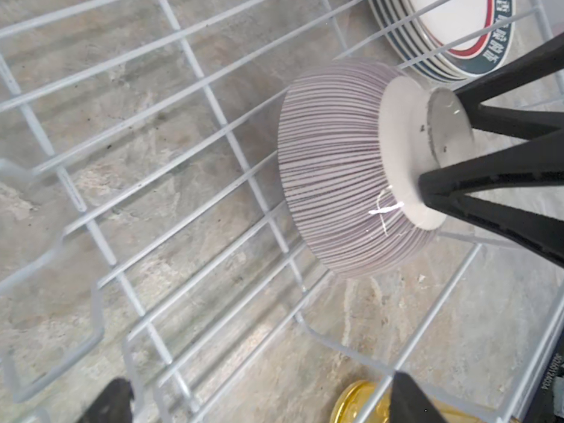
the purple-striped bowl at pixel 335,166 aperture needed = 9.3 centimeters
